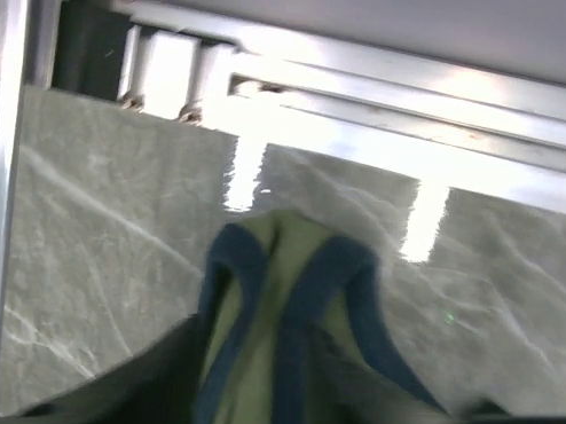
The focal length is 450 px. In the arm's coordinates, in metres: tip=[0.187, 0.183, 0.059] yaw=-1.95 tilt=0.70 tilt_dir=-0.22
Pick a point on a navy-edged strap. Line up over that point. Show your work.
Navy-edged strap: at (236, 256)
Where the gripper would land: (260, 314)
Offset right in the picture ~ -0.009 m
Offset up in the picture ~ 0.021 m
Picture right, in the arm's axes = (cos(yaw), sin(yaw)) = (cos(-1.95), sin(-1.95)) = (-0.370, -0.929)
Picture up, in the arm's axes = (-sin(yaw), cos(yaw)) = (0.929, -0.370)
Move = offset right * picture right + offset up * picture up = -0.009 * (-0.370, -0.929) + 0.021 * (0.929, -0.370) = (0.023, 0.001) m
Goal = tip + move = (0.187, 0.183) + (0.023, 0.001) = (0.210, 0.184) m
Distance to move = sqrt(0.023**2 + 0.001**2) = 0.023 m
Lined up to begin with (within 0.02 m)? 0.023 >= 0.02, so no
